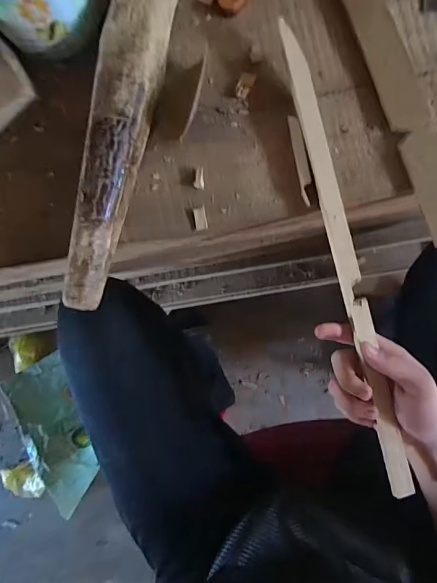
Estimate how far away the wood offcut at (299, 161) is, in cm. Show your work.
Edges: (292, 115), (310, 207)
Real size ≈ 8.4 cm
Size in the image = √((310 - 292)² + (207 - 115)²) = 94 px
Focal length ≈ 370 px
Distance = focal length × real size / size in the image = 370 × 8.4 / 94 = 33.1 cm
